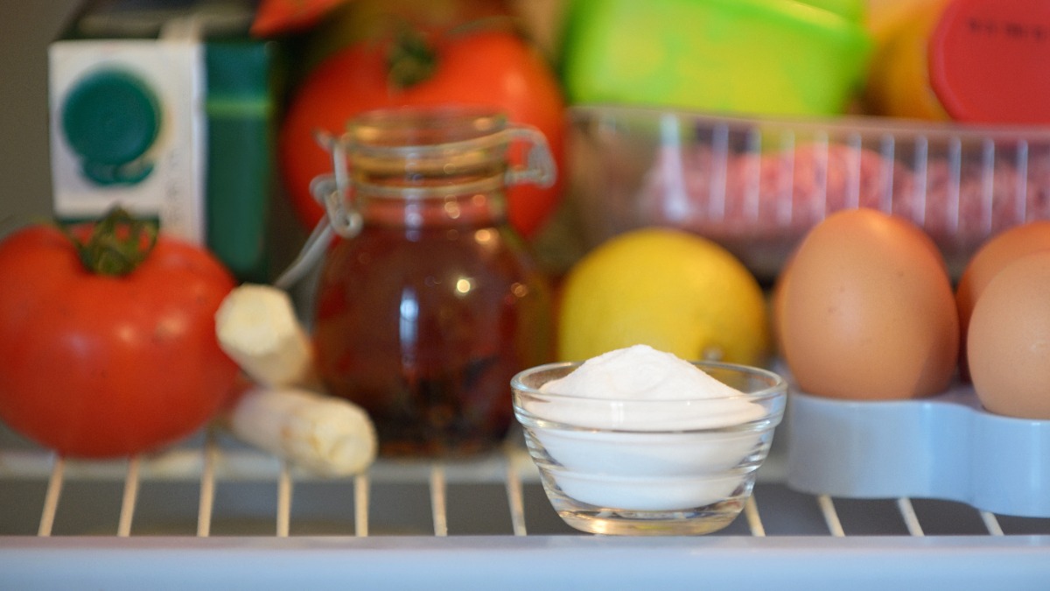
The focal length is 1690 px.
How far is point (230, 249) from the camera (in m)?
0.545
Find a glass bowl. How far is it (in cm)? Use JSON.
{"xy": [649, 450], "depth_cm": 39.7}
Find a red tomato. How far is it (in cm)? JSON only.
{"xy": [448, 83], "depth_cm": 56.2}
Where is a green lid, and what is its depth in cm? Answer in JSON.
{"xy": [110, 118], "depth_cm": 52.8}
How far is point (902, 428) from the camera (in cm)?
44.2
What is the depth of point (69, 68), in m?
0.527
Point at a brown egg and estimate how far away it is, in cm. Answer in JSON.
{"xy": [868, 310], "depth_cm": 43.4}
